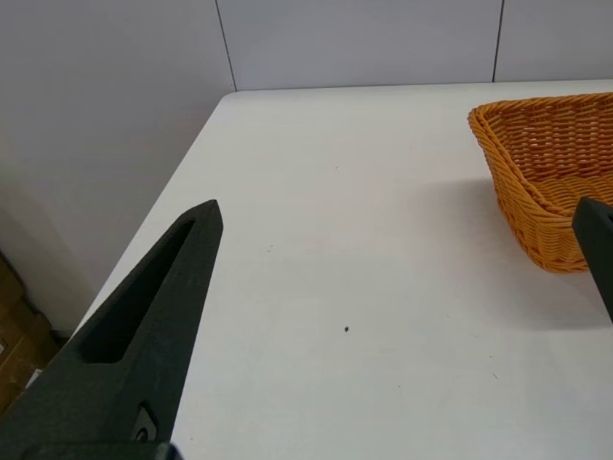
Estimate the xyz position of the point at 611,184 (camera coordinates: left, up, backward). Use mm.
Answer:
(-312, 47, -443)

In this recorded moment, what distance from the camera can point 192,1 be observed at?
666 millimetres

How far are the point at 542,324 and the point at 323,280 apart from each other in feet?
0.60

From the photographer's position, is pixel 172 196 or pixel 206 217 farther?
pixel 172 196

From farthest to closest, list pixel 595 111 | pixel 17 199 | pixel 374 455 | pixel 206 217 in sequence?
pixel 17 199
pixel 595 111
pixel 374 455
pixel 206 217

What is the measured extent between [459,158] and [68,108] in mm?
631

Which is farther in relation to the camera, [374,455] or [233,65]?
[233,65]

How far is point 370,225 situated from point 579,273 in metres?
0.19

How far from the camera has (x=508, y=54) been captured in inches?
25.42

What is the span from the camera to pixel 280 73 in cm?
71.4

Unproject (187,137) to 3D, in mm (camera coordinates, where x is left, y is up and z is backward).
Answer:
(194, 153, -811)

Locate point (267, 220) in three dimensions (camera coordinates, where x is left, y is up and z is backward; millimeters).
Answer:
(37, 9, -480)

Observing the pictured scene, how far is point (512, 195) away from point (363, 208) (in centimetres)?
16.1

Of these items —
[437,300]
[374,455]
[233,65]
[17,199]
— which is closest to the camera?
[374,455]

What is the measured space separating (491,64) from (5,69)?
0.73 metres

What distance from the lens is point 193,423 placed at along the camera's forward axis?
322 mm

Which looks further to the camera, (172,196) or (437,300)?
(172,196)

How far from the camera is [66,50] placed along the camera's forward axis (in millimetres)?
742

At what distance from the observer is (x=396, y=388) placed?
0.32 metres

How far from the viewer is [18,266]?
3.620ft

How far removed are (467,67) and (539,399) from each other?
0.52m

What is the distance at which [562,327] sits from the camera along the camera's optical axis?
0.34m

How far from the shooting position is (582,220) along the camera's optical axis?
0.369ft
